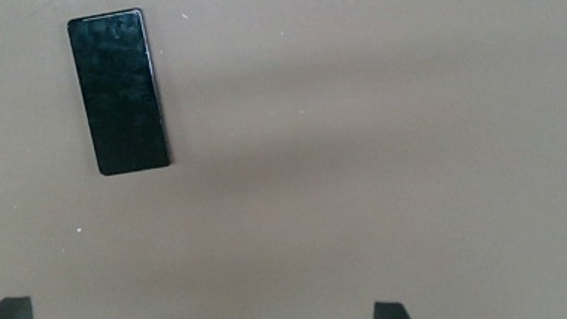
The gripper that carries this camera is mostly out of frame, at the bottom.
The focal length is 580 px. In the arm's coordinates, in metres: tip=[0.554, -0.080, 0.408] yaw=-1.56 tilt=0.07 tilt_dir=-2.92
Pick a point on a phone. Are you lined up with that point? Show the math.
Phone: pixel (109, 42)
Going straight down, the gripper lands at: (225, 87)
Gap right in the image ≈ -0.109 m
Gap up in the image ≈ 0.047 m
Image right, in the arm's axes = (cos(yaw), sin(yaw)) = (cos(-1.56), sin(-1.56)) = (0.011, -1.000)
Image up, in the arm's axes = (-sin(yaw), cos(yaw)) = (1.000, 0.011)
Move = gap right × image right + gap up × image up = -0.109 × (0.011, -1.000) + 0.047 × (1.000, 0.011) = (0.046, 0.110) m
Goal = tip + move = (0.554, -0.080) + (0.046, 0.110) = (0.600, 0.030) m
Length of the move = √(0.046² + 0.110²) = 0.119 m
Lined up (within 0.02 m)? 0.119 ≥ 0.02, so no
